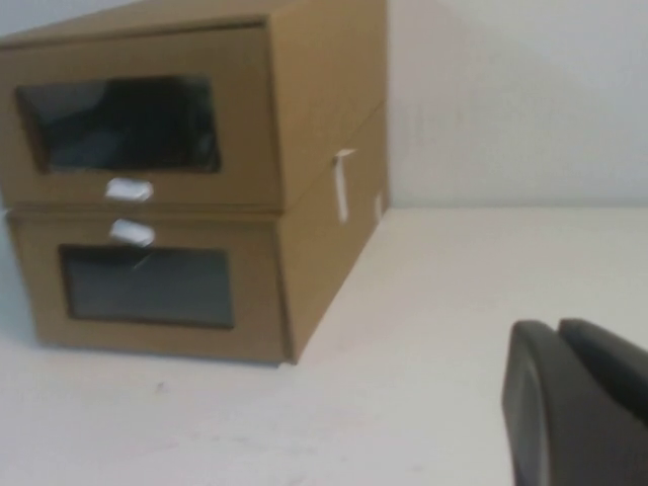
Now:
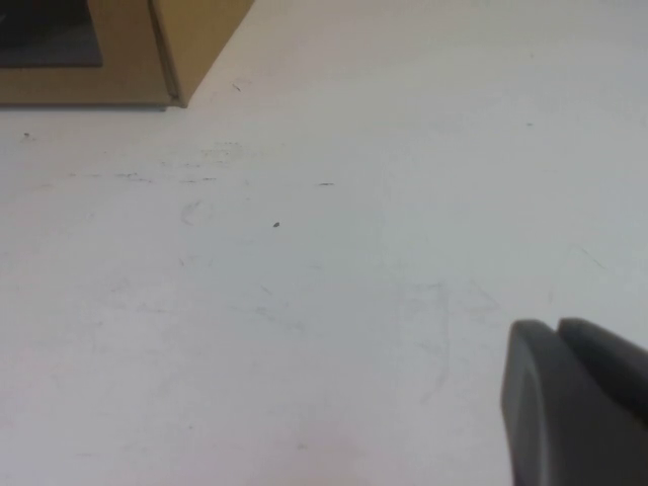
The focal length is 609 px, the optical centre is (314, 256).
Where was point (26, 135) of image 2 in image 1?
[160, 385]
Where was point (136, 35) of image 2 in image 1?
[262, 310]
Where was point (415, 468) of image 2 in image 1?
out of view
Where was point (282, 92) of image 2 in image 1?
[381, 358]
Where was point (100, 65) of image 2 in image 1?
[232, 327]
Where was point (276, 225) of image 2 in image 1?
out of view
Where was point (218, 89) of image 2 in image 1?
[324, 349]
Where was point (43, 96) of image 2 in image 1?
[178, 347]
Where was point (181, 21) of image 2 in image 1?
[300, 296]
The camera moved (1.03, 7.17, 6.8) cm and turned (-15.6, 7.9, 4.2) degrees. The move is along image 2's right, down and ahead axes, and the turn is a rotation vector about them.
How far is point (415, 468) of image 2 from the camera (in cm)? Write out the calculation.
Same point in image 1: out of view, so can't triangulate
Depth by eye ≈ 24.2 cm
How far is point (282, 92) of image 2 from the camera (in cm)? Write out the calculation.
Same point in image 1: (381, 358)
Lens distortion: small
Corrected for the turn = (381, 358) rotated by (15.6, -7.9, -4.2) degrees = (297, 189)
Parallax in y = 189 - 92 = 97 px
Pixels from centre = 189 - 256 = -67 px
Depth = (focal length * move down - pixels from centre * move ahead) / parallax = (609 * 7.17 - (-67) * 6.8) / 97 = (4366.53 - (-455.6)) / 97 = 4822.13 / 97 = 49.7 cm
